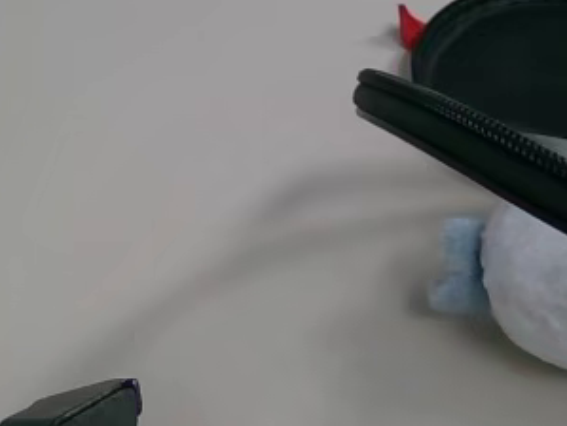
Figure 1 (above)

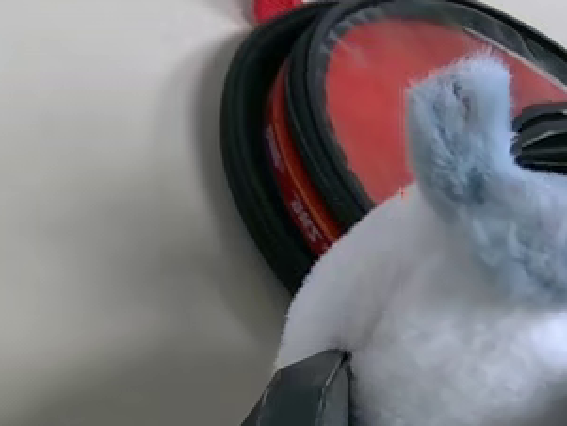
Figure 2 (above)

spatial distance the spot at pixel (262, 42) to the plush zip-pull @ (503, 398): 145 mm
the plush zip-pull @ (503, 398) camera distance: 78 mm
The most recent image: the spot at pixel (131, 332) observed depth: 142 mm
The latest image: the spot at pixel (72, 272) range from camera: 146 mm
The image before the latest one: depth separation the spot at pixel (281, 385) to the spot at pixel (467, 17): 120 mm
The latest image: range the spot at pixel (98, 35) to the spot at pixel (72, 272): 74 mm
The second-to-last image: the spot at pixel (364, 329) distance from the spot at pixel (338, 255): 32 mm
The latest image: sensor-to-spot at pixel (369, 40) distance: 225 mm
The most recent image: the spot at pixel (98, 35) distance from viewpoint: 195 mm
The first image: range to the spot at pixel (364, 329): 213 mm
